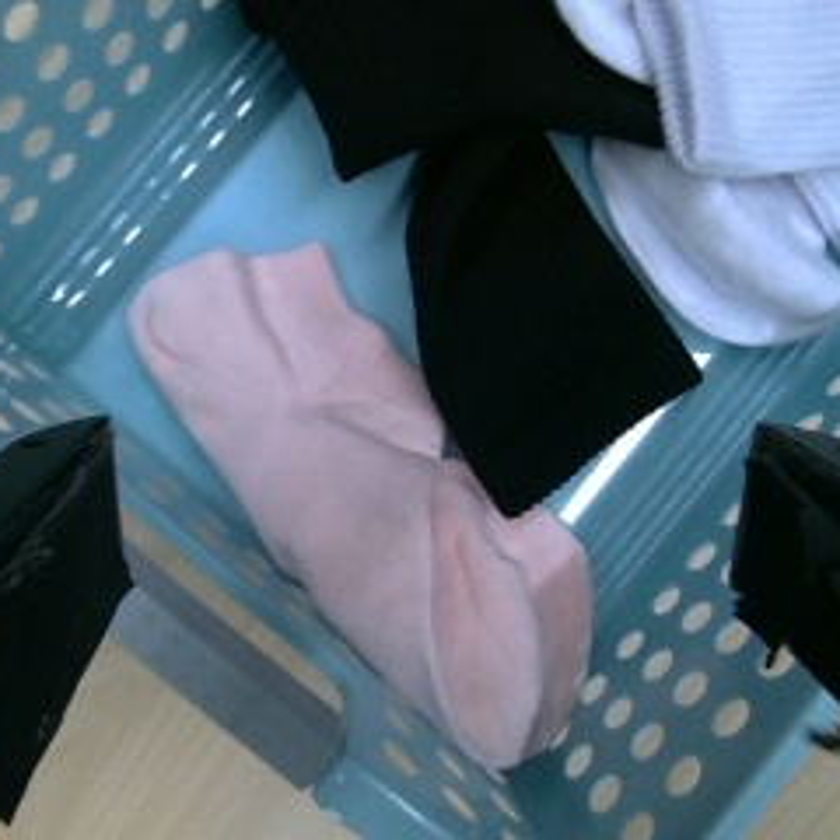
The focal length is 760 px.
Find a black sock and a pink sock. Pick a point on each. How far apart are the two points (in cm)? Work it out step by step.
Black sock: pixel (537, 323), depth ≈ 21.3 cm
Pink sock: pixel (372, 502), depth ≈ 18.4 cm
Gap in the image plane ≈ 6.6 cm
Depth gap = 21.3 − 18.4 = 2.9 cm
Distance = √(gap in the image plane² + depth gap²) = √(6.6² + 2.9²) = 7.2 cm
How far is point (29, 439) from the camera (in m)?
0.090
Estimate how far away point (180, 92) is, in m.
0.212
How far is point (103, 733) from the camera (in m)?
0.218
